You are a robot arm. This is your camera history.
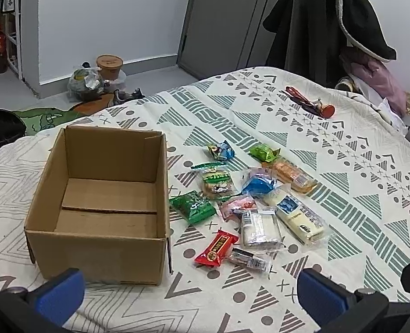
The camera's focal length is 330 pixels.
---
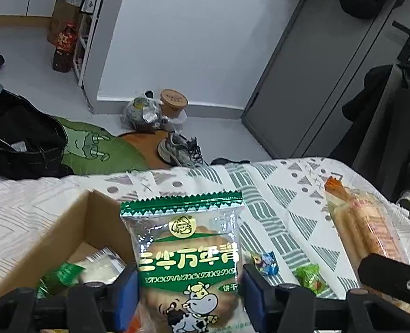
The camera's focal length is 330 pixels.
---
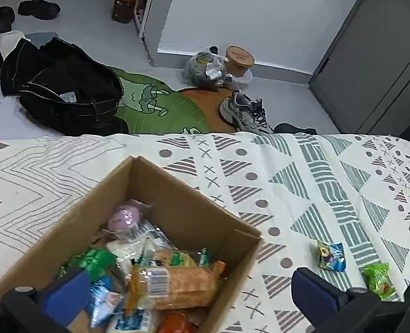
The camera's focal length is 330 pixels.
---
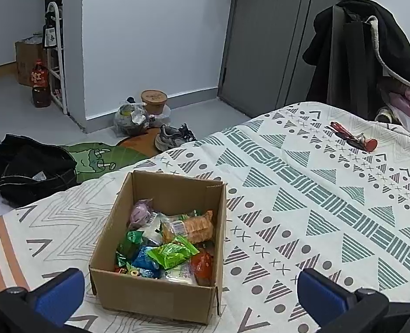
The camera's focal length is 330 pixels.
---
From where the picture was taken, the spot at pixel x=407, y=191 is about 70.5 cm away.
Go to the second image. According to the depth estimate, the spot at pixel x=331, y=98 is 147.9 cm from the camera.
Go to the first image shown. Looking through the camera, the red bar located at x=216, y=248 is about 42.0 cm away.
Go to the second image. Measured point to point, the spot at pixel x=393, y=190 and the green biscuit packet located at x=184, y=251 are 87.3 cm apart.
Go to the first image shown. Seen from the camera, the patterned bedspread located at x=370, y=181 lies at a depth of 65.0 cm.
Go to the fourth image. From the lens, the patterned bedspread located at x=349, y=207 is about 63.1 cm away.
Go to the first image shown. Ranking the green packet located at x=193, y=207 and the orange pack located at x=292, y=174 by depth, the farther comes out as the orange pack.
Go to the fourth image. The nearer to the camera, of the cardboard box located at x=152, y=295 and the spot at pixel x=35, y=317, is the spot at pixel x=35, y=317.
